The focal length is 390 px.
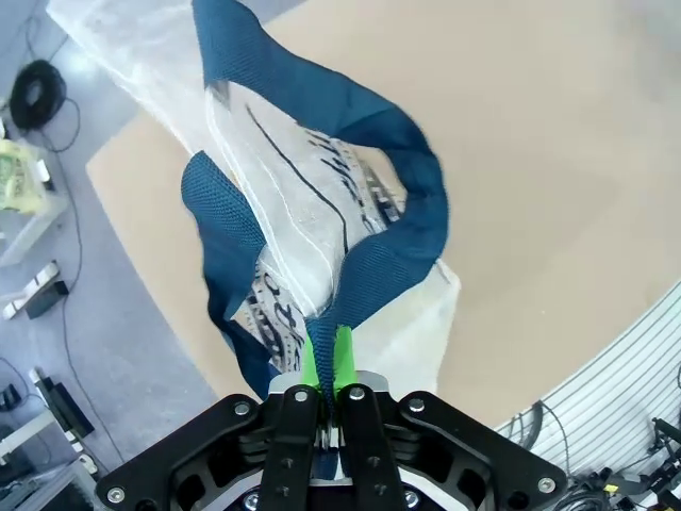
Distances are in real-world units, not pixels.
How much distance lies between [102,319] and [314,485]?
1.689 metres

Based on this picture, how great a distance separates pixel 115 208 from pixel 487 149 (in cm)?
47.2

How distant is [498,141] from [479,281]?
169 mm

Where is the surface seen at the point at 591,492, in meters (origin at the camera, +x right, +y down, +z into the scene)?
(0.557, 0.514, 0.613)

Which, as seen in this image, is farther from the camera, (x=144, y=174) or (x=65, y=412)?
(x=65, y=412)

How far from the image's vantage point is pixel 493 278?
435 millimetres

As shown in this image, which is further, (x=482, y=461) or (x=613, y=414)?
(x=613, y=414)

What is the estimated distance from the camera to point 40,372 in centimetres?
146.6

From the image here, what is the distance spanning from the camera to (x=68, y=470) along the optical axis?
138.0 centimetres

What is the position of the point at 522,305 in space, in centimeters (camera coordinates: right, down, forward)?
(22.6, 5.4, 43.8)

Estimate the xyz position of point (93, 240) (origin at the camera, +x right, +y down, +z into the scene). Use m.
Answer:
(-1.025, -0.086, 1.373)

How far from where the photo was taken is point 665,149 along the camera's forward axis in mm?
399

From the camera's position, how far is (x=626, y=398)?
60.9 centimetres

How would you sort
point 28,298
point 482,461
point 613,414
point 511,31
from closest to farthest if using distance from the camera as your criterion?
point 482,461, point 511,31, point 613,414, point 28,298

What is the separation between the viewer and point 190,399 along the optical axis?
1455 mm

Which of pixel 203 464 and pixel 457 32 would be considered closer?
pixel 203 464

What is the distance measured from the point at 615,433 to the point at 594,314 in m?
0.439

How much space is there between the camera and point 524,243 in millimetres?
428

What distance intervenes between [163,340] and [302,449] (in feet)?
5.016

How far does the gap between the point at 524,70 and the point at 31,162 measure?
1.676 metres

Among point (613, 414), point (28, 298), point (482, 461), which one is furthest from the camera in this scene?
point (28, 298)

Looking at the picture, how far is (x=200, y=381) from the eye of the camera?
56.79 inches

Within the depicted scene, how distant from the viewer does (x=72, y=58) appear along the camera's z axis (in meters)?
1.236
